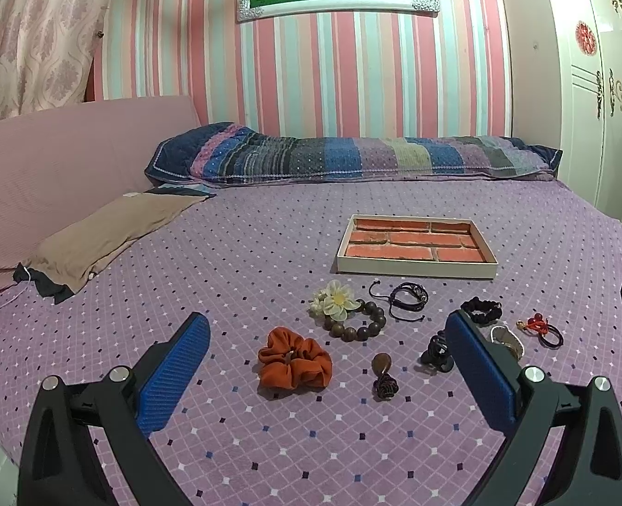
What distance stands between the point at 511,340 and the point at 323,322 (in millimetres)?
300

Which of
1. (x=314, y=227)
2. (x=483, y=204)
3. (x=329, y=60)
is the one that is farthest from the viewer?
(x=329, y=60)

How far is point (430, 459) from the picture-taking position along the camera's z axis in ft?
0.731

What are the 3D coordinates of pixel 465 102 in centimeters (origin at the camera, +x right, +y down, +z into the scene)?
(104.7, -101.0, 154.0)

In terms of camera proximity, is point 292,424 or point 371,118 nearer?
point 292,424

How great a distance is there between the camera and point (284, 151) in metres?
1.361

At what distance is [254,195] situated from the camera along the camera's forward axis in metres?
1.136

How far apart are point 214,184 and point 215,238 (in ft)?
2.154

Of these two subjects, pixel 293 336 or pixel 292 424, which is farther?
pixel 293 336

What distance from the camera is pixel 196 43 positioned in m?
1.561

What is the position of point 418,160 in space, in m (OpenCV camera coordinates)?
(0.493, -0.423, 1.200)

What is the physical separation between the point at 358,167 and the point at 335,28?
109.3 centimetres

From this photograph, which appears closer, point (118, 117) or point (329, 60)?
point (118, 117)

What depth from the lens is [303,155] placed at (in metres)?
1.298

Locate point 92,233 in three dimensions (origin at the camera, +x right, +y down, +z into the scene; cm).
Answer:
(-72.7, -4.9, 74.6)

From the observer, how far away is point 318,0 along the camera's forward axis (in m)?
1.332

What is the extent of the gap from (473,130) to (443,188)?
0.971 meters

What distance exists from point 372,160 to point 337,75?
2.731ft

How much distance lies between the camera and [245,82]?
66.50 inches

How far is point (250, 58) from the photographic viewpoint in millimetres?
1599

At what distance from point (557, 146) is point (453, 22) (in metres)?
1.077

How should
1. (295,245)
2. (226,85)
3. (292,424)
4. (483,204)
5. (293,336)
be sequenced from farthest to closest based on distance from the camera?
(226,85) → (483,204) → (295,245) → (293,336) → (292,424)

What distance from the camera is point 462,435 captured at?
0.237 meters
